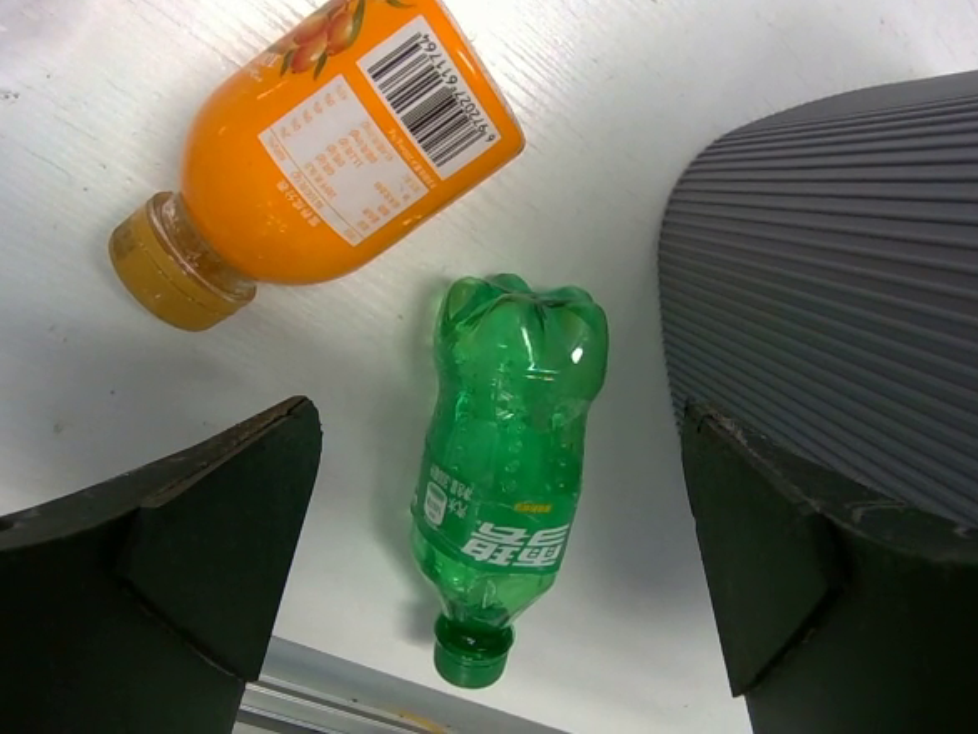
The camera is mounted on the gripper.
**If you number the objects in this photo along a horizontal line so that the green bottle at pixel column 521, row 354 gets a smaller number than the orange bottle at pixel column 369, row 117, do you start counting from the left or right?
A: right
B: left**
A: right

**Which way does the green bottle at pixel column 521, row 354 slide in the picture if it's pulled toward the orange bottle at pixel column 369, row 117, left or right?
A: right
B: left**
B: left

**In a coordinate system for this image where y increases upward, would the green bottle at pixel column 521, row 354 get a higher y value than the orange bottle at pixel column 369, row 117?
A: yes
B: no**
B: no

